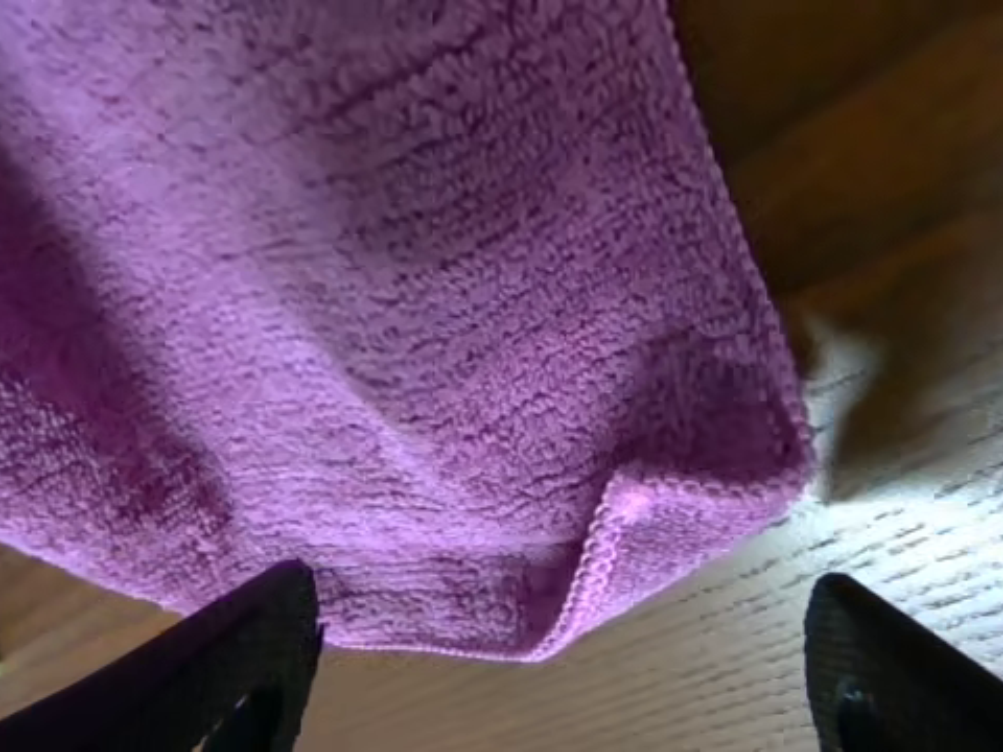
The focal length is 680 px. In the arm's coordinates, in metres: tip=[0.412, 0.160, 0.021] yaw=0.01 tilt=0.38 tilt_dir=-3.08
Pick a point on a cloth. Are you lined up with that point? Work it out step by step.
Cloth: pixel (337, 314)
Where the gripper would land: (583, 574)
Error right in the picture ≈ -0.047 m
Error up in the picture ≈ 0.033 m
Picture right, in the arm's axes = (cos(yaw), sin(yaw)) = (cos(0.01), sin(0.01)) = (1.000, 0.010)
Picture up, in the arm's axes = (-sin(yaw), cos(yaw)) = (-0.010, 1.000)
Move = error right · picture right + error up · picture up = -0.047 · (1.000, 0.010) + 0.033 · (-0.010, 1.000) = (-0.047, 0.033) m
Goal = tip + move = (0.412, 0.160) + (-0.047, 0.033) = (0.365, 0.193) m
Length of the move = √((-0.047)² + 0.033²) = 0.057 m
Lined up (within 0.02 m)? 0.057 ≥ 0.02, so no
